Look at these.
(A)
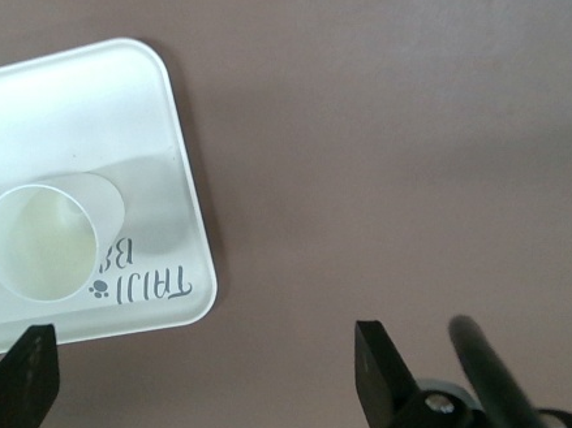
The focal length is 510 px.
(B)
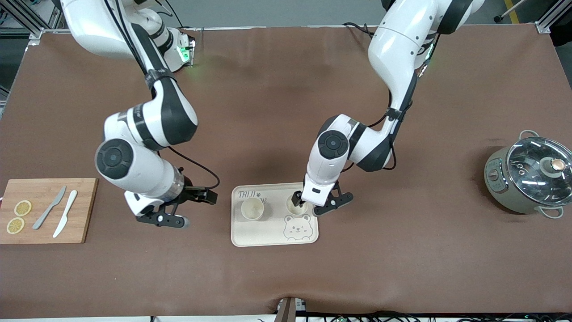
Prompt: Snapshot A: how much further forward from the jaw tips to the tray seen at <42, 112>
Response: Roughly 0.228 m.

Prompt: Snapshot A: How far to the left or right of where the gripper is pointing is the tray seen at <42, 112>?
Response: Looks like 0.136 m to the left.

